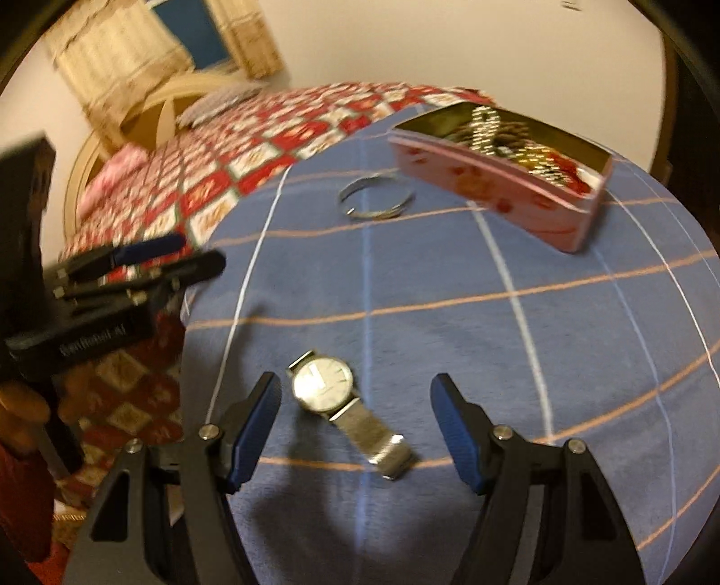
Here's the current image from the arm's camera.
**Question:** How far into the scene is the spot at (222, 409), counting from the camera?
1) 0.14 metres
2) 0.07 metres
**Answer:** 1) 0.14 metres

**Question:** Tell me the distance between the camera and the spot at (153, 299).
1) 0.10 metres
2) 0.05 metres
**Answer:** 1) 0.10 metres

**Question:** is the spot at (438, 471) further away than 0.05 metres from cam
1) Yes
2) No
**Answer:** 1) Yes

**Question:** Camera distance of the spot at (332, 186)?
1) 0.16 metres
2) 0.06 metres
3) 0.26 metres
4) 0.10 metres
**Answer:** 3) 0.26 metres

